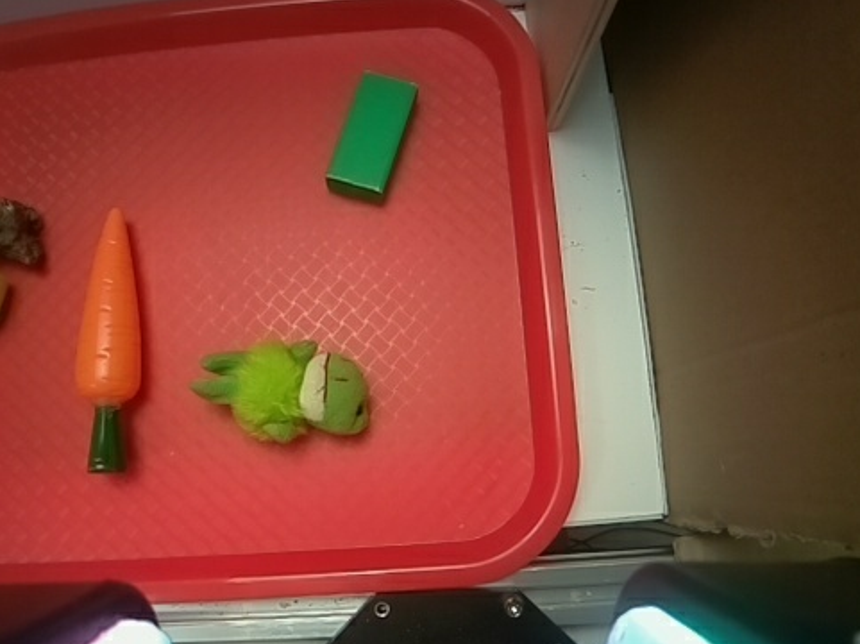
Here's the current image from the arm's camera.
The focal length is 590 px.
How much jaw opening does the green block at pixel (x=369, y=145) require? A rough figure will do.
around 27 mm
What's the range from the camera to the green block at pixel (x=369, y=145)? A rough figure will do.
around 269 mm
Work out how far the tray at pixel (x=190, y=115) is from the camera's viewpoint. A rough figure will do.
around 284 mm
